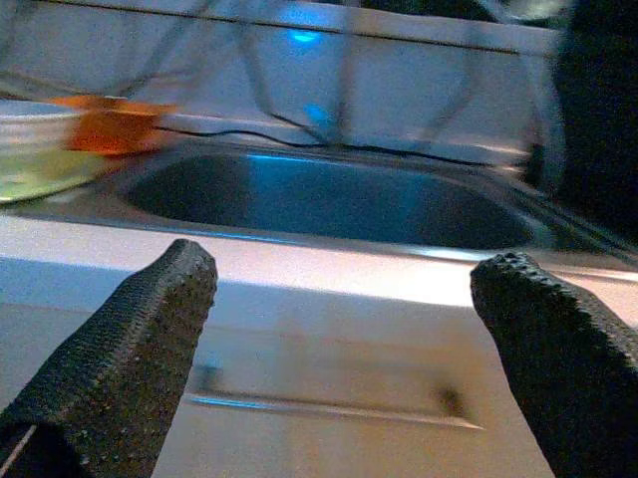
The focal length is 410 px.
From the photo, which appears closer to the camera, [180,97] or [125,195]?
[125,195]

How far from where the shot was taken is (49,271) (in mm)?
258

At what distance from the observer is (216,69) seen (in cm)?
67.9

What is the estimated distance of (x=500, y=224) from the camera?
498 mm

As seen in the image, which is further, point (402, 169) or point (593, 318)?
point (402, 169)

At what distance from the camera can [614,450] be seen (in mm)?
61

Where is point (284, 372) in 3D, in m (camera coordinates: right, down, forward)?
(-0.023, 0.098, 0.280)

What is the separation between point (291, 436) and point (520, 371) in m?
0.263

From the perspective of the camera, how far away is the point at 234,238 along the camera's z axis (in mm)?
308

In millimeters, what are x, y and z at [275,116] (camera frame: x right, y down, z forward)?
(-74, -205, 706)

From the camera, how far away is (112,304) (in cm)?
7.1

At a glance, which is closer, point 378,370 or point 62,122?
point 378,370

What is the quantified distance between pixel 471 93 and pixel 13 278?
2.225 feet

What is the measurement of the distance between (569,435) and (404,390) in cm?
22.6

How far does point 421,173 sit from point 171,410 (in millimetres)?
607

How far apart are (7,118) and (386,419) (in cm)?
38.0

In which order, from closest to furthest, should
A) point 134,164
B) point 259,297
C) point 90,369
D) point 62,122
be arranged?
point 90,369 < point 259,297 < point 62,122 < point 134,164

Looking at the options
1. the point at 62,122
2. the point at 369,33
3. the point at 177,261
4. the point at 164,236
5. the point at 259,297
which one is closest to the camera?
the point at 177,261

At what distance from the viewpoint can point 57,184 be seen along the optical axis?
358 mm

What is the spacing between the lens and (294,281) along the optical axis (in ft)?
0.841

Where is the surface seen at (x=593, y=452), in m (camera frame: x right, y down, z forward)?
(0.045, 0.036, 0.065)

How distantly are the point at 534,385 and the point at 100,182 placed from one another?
441mm

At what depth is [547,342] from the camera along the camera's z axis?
0.246ft
